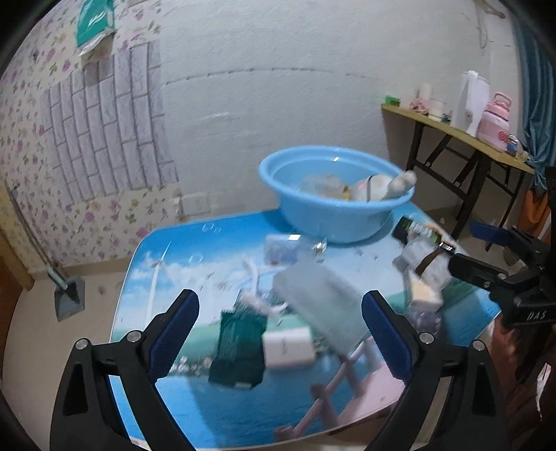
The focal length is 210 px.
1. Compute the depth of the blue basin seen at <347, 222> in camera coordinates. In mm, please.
About 272 mm from the camera.
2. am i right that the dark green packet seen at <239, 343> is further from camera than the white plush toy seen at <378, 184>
Nope
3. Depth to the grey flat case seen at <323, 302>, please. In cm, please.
It's about 20.0 cm away.
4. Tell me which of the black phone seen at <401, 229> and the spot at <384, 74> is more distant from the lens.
the spot at <384, 74>
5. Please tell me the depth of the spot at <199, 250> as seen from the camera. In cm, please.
It's roughly 31.6 cm from the lens.
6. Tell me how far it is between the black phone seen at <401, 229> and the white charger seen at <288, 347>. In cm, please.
Best guess: 26.5 cm.
